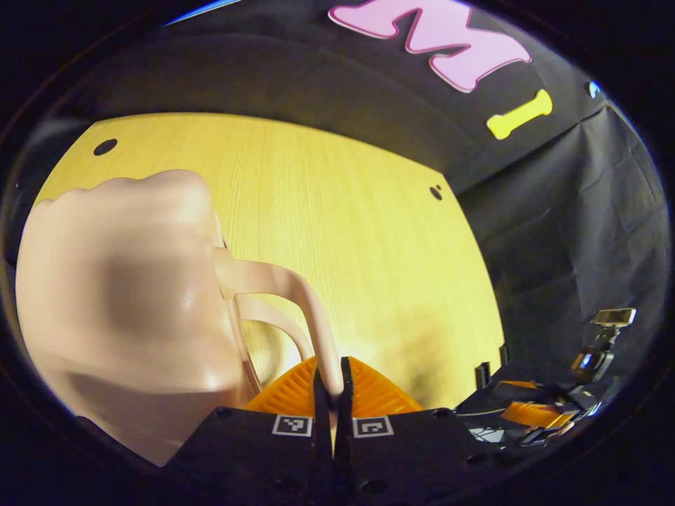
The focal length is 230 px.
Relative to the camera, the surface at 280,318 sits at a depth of 18.6 cm.
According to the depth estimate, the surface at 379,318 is 32.1 cm from the camera.
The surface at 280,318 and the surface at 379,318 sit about 18.1 cm from each other.
